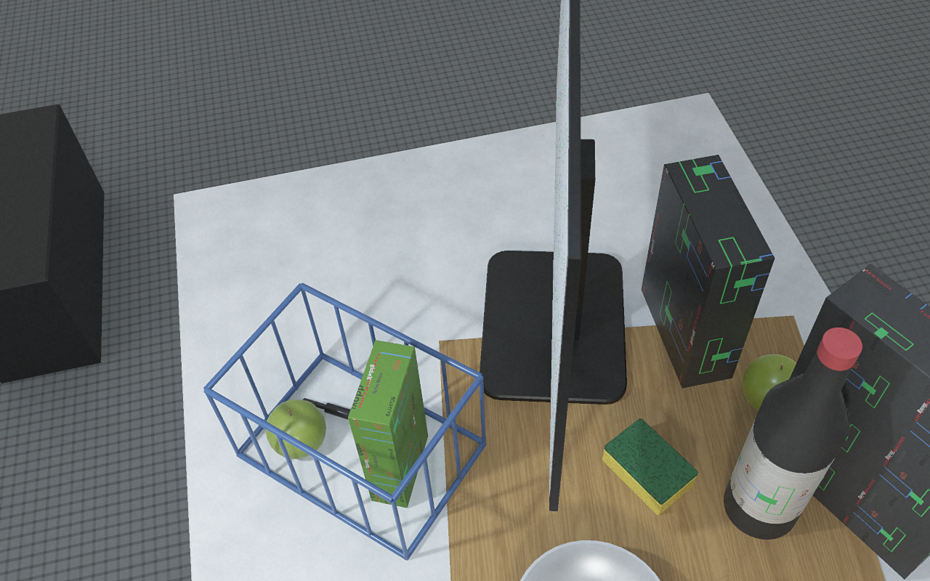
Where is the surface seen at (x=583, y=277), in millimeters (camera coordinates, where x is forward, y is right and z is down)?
(991, 129, -14)

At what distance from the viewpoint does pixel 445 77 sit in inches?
96.17

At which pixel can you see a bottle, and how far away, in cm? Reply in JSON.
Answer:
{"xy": [793, 441], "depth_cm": 78.9}

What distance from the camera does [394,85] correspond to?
2431 millimetres

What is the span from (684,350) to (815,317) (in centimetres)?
20.4

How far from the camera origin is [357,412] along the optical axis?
0.840m

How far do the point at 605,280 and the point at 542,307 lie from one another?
0.090 meters

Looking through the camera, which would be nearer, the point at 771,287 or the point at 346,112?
the point at 771,287

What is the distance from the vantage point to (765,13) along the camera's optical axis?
2555 millimetres

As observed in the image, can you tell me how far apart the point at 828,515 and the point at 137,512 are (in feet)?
4.140

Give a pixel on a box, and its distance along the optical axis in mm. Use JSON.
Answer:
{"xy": [704, 269], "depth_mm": 906}

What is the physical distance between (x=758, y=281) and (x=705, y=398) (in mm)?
187

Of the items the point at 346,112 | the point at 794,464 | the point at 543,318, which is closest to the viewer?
the point at 794,464

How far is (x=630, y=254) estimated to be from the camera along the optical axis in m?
1.176

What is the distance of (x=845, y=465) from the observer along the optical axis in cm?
88.8

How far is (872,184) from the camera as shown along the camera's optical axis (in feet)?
7.029

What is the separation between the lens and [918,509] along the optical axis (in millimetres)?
830

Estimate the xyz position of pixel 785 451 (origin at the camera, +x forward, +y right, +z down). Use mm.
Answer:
(800, 280, 141)

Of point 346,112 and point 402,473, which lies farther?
point 346,112
